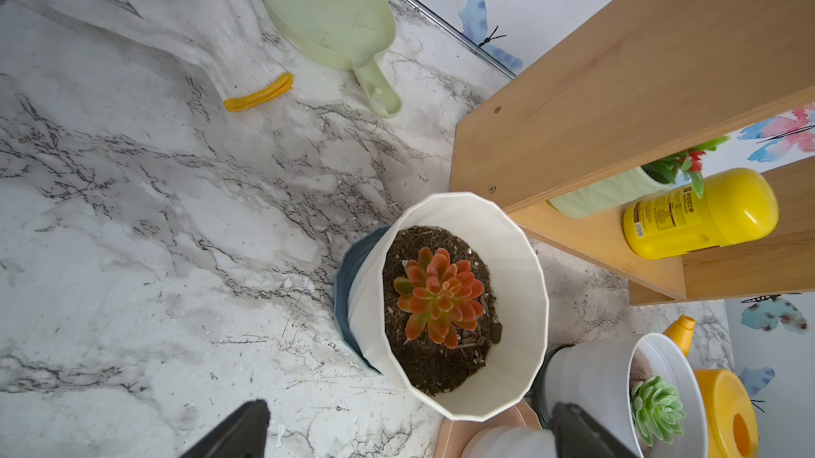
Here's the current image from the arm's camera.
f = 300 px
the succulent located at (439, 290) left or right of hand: Right
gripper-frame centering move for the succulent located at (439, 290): 0.02 meters right, 0.03 meters down
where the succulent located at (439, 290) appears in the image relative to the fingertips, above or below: Above
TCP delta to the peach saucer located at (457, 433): 0.05 meters right, 0.20 meters down, 0.13 meters forward
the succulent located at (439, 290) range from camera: 0.21 meters
